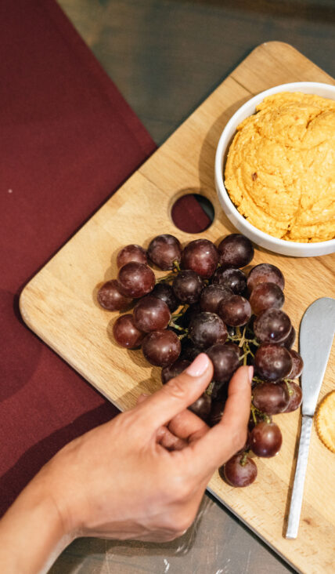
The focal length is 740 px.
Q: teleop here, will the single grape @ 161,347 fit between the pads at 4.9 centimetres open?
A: yes
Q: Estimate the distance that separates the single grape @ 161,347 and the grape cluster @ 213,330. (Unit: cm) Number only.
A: 3.3
